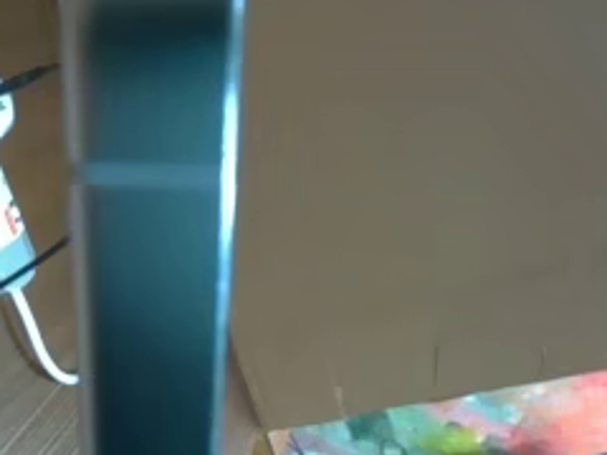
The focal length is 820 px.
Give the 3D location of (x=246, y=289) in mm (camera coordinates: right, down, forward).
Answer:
(-70, 74, 975)

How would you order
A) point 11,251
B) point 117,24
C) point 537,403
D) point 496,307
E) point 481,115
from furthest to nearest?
point 537,403 → point 496,307 → point 481,115 → point 11,251 → point 117,24

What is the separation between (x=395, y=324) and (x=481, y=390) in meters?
0.127

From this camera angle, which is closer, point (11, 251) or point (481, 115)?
point (11, 251)

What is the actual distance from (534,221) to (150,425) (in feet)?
2.894

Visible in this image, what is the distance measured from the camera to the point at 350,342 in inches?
38.68

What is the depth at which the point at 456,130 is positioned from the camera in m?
0.876

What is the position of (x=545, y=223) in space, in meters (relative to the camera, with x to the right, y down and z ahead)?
(0.241, -0.001, 0.901)

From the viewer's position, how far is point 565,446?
2.686m

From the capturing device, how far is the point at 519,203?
896 millimetres

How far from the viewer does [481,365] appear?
96.8 centimetres

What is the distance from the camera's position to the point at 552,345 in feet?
3.109

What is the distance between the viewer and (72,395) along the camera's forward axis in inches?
24.64

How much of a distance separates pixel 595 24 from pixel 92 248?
85.1cm

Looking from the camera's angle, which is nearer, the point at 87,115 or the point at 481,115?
the point at 87,115

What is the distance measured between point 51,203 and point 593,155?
0.529 m

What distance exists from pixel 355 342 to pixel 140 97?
948 millimetres

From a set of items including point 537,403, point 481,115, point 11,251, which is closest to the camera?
point 11,251

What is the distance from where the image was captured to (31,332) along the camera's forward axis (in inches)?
22.66

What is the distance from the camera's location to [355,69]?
866mm

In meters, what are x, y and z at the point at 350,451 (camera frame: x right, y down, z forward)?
(0.147, 0.730, 2.674)

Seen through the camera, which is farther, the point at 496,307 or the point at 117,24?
the point at 496,307
